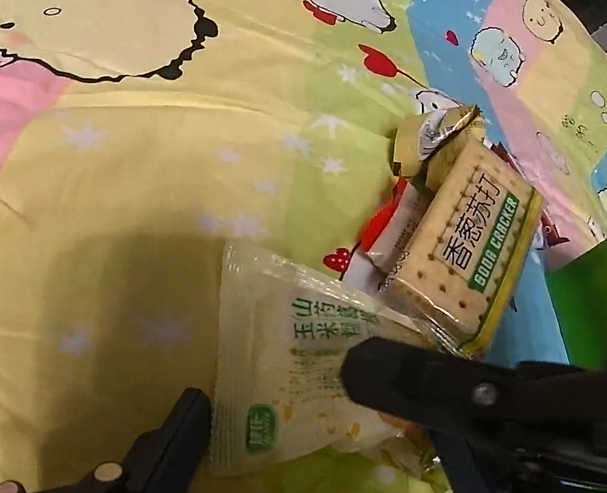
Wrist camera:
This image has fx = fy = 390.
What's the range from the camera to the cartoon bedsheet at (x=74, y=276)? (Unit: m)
approximately 0.11 meters
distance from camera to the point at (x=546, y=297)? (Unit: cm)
approximately 25 centimeters
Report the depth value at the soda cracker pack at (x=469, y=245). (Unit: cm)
approximately 16 centimeters
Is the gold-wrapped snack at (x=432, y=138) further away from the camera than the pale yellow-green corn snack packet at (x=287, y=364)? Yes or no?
yes
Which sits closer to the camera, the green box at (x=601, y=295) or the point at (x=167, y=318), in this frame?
the point at (x=167, y=318)
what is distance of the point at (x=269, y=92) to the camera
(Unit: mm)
approximately 204 millimeters
